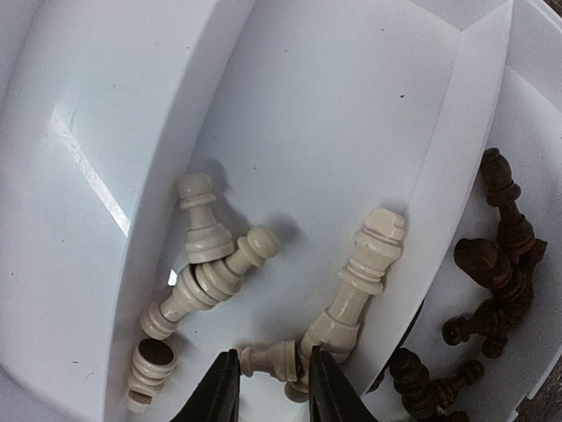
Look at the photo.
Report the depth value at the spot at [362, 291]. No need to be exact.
It's about 9 cm away.
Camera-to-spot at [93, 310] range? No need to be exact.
That's 11 cm.
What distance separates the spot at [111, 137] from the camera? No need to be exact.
10 cm, roughly.
